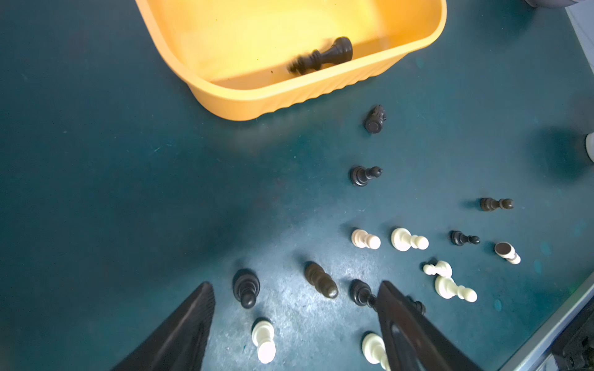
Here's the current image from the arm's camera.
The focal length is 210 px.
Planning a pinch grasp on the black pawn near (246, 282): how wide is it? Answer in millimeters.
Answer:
20mm
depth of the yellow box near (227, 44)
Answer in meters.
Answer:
0.19m
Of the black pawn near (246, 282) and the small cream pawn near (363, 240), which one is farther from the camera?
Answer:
the small cream pawn
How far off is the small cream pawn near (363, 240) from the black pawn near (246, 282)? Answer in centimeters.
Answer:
10cm
